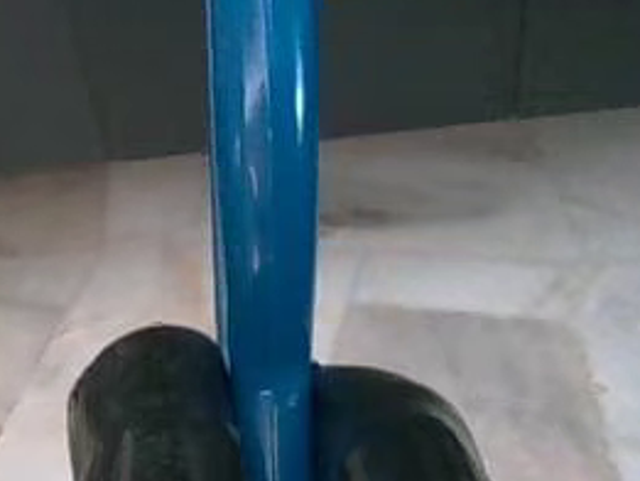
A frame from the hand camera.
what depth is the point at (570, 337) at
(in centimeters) The point at (570, 337) sits about 103.1 cm away.
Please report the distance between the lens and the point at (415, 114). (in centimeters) That's 92.7 cm.
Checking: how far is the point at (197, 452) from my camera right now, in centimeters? Roughly 7.3 cm.
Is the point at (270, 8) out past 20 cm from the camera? No.
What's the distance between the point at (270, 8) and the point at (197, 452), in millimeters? About 39 mm, straight-line.
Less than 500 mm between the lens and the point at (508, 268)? No.
